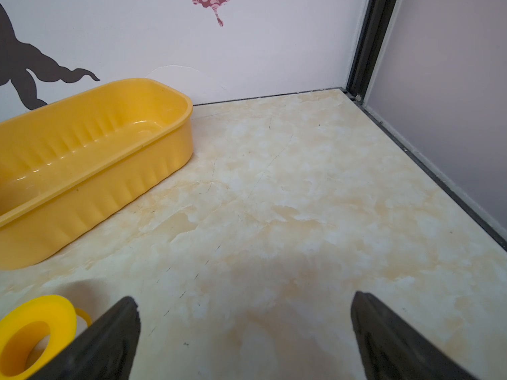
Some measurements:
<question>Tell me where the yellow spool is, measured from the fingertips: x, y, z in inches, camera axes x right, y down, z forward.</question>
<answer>[-5.5, 1.5, 2.4]</answer>
